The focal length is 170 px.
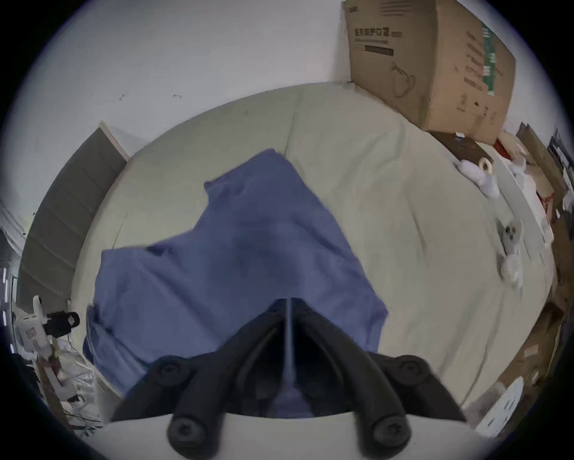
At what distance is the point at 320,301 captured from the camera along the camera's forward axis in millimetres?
170

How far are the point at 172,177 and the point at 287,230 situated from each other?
38.1cm

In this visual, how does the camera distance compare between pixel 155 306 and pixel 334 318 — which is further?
pixel 155 306

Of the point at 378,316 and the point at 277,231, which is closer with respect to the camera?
the point at 378,316

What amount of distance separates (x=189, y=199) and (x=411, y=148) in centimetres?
49.0

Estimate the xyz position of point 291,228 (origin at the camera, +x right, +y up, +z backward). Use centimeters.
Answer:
(0.6, 0.3, -22.5)

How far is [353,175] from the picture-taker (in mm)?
261

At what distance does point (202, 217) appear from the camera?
0.275 metres

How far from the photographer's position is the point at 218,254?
20.7cm

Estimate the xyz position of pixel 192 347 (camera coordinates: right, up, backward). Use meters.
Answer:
(-0.124, -0.153, -0.166)

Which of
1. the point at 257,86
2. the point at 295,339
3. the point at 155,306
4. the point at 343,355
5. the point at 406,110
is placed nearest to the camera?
the point at 343,355

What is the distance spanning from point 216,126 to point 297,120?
0.312 m

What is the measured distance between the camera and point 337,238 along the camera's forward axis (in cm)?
20.9

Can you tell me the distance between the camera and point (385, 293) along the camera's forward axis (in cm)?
16.5

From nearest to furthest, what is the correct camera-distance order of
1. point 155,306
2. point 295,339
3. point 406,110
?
point 295,339 → point 155,306 → point 406,110

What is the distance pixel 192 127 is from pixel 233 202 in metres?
0.609

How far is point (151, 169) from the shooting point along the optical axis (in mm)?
469

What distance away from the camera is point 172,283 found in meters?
0.193

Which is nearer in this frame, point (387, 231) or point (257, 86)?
point (387, 231)

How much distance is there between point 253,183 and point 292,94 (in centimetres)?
54.5

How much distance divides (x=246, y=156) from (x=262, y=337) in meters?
0.357

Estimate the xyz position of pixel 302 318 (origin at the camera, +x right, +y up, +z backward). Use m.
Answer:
(0.008, -0.044, -0.078)

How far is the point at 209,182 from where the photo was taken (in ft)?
1.061
